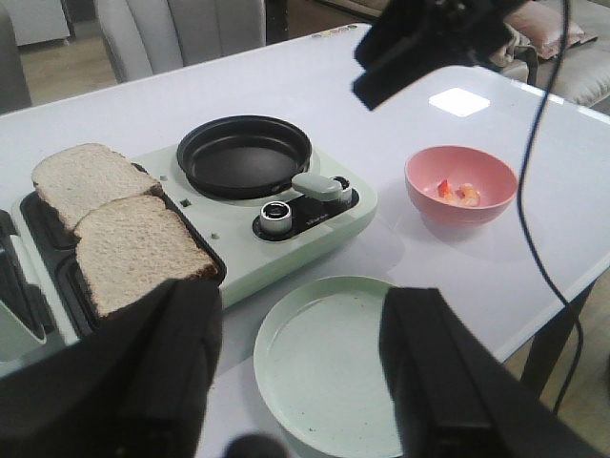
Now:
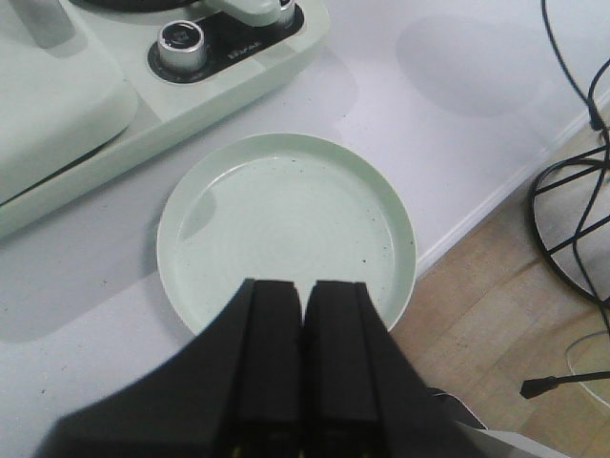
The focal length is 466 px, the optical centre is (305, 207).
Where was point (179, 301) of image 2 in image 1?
[269, 401]
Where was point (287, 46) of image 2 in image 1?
[348, 215]
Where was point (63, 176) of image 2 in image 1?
hidden
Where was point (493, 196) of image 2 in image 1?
[528, 326]
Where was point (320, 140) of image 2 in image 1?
[376, 281]
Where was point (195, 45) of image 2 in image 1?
[285, 216]
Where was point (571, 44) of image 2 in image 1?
[583, 207]
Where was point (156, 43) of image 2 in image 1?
[259, 216]
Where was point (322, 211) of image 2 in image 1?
hidden
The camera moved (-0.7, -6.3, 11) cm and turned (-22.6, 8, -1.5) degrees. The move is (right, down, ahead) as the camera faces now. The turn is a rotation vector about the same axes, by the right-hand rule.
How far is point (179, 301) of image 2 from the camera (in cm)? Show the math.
In image 1: (269, 401)
Lens distortion: small
Corrected for the turn = (269, 401) rotated by (22.6, -8, 1.5) degrees = (205, 207)
Parallax in y = 207 − 301 = -94 px
Pixels from centre = 207 − 207 = 0 px
Depth = (focal length × move down − pixels from centre × move ahead) / parallax = (466 × (-6.3) − 0 × 11) / (-94) = (-2935.8 − 0) / (-94) = -2935.8 / (-94) = 31.2 cm
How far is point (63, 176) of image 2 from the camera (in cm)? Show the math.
In image 1: hidden, so can't triangulate
Estimated depth ≈ 29.1 cm
